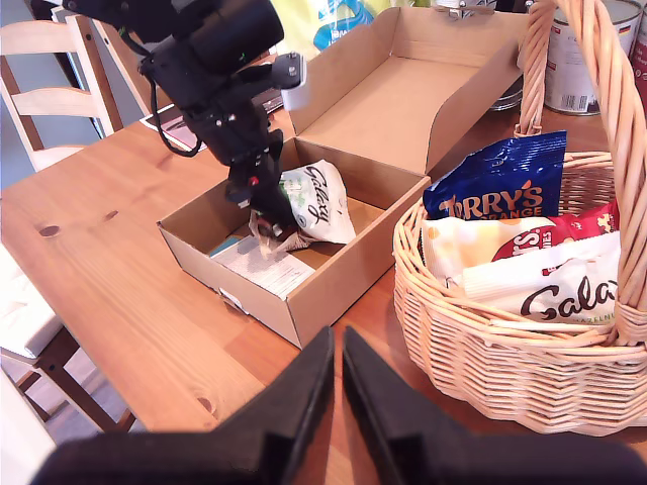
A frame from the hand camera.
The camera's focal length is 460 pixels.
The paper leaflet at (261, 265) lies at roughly 483 millimetres from the camera.
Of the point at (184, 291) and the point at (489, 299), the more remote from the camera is the point at (184, 291).
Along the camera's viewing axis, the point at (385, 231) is 416 millimetres out.
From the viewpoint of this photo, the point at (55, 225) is 621 millimetres away.
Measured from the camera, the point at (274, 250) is 485 millimetres away.
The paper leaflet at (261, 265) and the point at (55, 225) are 332 millimetres apart.
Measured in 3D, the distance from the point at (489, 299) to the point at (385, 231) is 159 millimetres.
